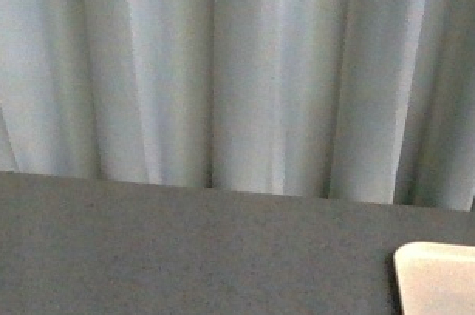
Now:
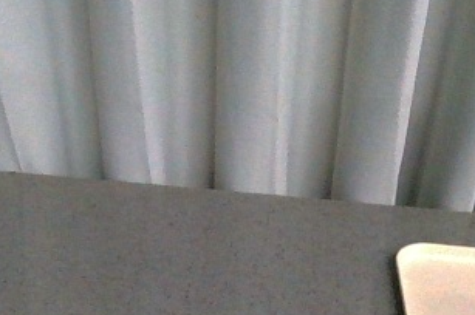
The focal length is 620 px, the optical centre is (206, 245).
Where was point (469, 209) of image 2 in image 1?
[467, 207]
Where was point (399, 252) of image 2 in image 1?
[397, 251]
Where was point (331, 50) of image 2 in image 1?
[329, 48]
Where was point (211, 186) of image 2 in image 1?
[208, 185]
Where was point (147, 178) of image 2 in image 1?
[145, 177]
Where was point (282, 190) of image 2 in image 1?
[279, 189]
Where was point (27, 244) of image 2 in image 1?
[24, 245]
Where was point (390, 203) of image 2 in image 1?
[388, 201]
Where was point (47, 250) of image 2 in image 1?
[44, 251]
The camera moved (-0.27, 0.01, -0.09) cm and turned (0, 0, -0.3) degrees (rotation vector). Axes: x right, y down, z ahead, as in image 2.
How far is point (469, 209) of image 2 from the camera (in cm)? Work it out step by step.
In image 1: (467, 207)
Lens distortion: small
With the camera's turn undone = (467, 207) rotated by (0, 0, 0.3) degrees = (467, 208)
Shift in x = 467 - 469 = -2 px, too small to triangulate
Estimated depth: about 68.3 cm
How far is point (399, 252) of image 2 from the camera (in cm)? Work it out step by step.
In image 1: (397, 251)
Lens distortion: small
With the camera's turn undone = (397, 251) rotated by (0, 0, 0.3) degrees = (397, 252)
Shift in x = 397 - 399 = -2 px, too small to triangulate
Estimated depth: about 58.7 cm
